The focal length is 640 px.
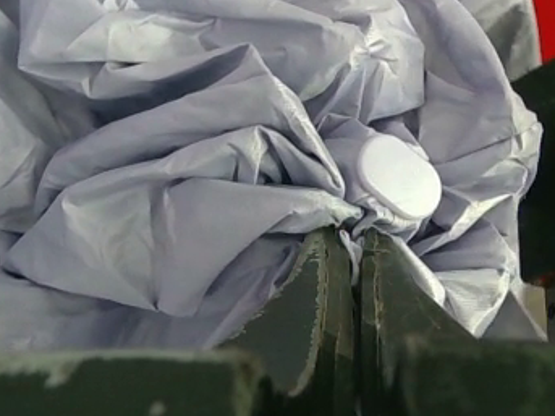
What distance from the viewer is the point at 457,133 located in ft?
0.533

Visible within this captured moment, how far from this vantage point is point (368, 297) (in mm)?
100

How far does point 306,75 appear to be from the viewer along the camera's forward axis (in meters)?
0.154

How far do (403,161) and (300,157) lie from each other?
2.4 centimetres

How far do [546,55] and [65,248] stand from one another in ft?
1.293

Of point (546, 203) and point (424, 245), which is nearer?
point (424, 245)

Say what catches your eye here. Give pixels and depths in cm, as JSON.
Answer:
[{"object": "small white round cap", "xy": [402, 175], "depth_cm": 14.1}]

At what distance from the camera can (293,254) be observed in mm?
140

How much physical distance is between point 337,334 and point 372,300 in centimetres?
1.2

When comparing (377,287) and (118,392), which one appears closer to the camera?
(118,392)

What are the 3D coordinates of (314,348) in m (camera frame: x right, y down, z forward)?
(0.005, 0.017, 0.079)

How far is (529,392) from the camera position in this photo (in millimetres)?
32

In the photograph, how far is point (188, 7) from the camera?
0.166 m

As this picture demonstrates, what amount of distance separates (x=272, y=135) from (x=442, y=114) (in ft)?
0.168

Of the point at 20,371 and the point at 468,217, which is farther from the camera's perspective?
the point at 468,217

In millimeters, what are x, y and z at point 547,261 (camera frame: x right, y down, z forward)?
(96, 19, 217)

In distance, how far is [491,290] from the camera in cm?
14.6

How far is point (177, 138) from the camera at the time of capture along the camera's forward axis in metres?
0.155
